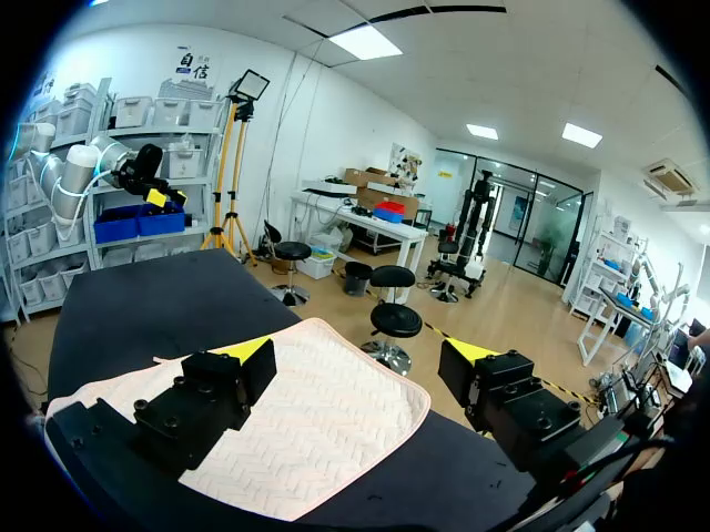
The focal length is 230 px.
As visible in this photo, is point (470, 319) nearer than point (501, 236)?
Yes

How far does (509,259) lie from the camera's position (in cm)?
383.9

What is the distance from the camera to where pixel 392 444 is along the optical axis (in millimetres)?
269

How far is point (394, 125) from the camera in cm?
336.7

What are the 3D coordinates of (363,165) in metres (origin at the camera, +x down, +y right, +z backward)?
(-1.422, 0.042, -3.209)

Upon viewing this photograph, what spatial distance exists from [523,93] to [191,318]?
3032mm

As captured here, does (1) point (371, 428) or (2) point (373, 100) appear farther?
(2) point (373, 100)

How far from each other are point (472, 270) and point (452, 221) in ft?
7.592

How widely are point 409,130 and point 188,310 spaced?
14.158 feet

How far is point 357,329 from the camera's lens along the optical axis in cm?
168.0

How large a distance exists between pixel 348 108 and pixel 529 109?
231.8cm

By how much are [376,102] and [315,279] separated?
273.9cm

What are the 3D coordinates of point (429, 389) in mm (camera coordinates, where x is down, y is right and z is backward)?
(784, 430, -1250)

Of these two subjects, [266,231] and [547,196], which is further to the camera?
[547,196]

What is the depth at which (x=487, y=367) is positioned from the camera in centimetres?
6.9

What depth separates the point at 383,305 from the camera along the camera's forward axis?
54.62 inches

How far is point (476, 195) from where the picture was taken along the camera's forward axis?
2.314 meters

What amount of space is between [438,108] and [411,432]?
12.298 ft

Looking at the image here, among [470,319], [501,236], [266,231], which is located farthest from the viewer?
[501,236]

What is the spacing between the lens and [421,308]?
2.160m

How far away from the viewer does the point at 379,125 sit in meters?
3.142

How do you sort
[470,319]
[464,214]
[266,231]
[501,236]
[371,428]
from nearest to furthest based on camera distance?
[371,428] < [266,231] < [470,319] < [464,214] < [501,236]

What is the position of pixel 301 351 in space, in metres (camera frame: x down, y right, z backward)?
(0.177, -0.118, -0.431)
